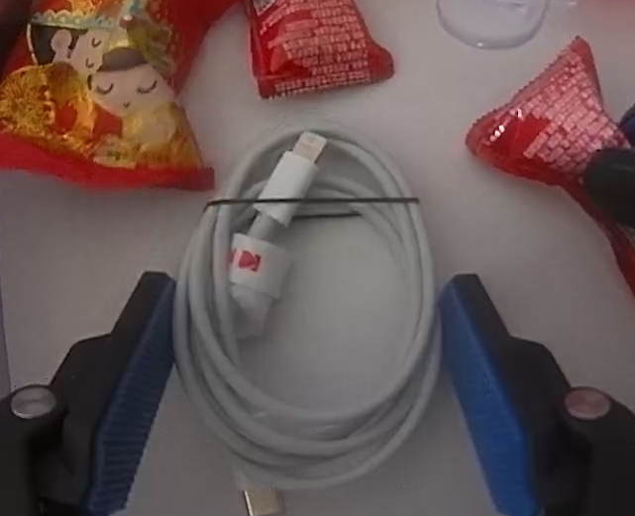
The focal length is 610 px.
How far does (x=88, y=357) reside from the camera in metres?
0.089

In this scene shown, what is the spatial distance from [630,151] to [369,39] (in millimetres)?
69

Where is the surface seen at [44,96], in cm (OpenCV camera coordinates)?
(-5.9, -3.2, 11.8)

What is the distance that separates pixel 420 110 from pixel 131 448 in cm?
10.2

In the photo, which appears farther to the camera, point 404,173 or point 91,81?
point 404,173

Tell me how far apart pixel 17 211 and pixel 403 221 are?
93mm

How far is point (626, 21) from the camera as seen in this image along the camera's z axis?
5.88 inches

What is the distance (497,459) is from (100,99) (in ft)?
0.332

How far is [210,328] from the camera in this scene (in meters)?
0.121

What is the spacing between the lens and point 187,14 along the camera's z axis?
0.450ft

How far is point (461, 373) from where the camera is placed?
0.109 m

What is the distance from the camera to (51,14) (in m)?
0.125

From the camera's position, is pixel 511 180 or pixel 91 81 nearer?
pixel 91 81

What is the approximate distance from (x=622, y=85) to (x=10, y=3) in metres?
0.158

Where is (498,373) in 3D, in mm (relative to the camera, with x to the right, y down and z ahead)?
(27, 19, 90)

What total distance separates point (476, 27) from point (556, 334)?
3.14 inches

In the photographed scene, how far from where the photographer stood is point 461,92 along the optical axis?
5.73 inches

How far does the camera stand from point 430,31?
0.149 m

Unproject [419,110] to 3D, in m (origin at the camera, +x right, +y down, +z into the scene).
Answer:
(0.025, -0.036, 0.145)

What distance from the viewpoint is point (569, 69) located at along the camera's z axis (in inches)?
4.63
